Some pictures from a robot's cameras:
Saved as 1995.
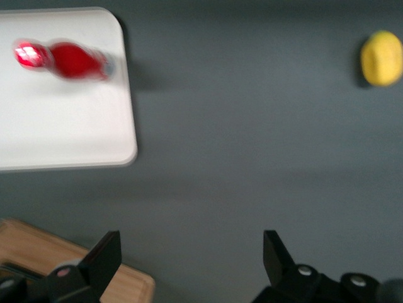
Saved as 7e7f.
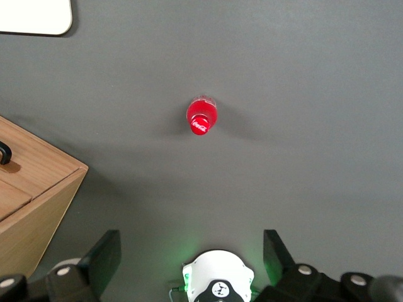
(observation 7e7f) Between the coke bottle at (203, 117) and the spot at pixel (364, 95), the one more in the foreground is the coke bottle at (203, 117).
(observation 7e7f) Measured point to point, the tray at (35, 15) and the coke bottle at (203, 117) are 40cm apart.
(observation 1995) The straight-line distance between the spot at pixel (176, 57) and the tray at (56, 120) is 25cm.
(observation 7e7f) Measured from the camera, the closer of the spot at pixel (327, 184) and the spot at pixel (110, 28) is the spot at pixel (110, 28).
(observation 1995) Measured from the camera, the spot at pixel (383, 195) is 50cm away.
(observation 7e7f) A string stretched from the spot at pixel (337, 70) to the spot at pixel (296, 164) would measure 21cm.
